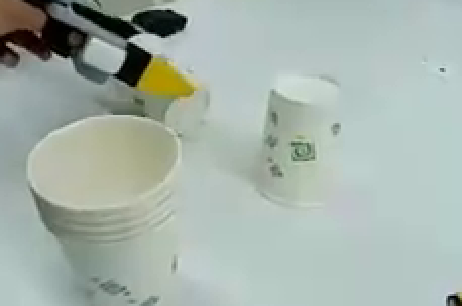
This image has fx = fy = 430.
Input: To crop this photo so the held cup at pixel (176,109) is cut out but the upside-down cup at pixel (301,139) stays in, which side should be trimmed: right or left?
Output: left
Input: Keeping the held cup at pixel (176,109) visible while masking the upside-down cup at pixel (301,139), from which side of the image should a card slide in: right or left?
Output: right
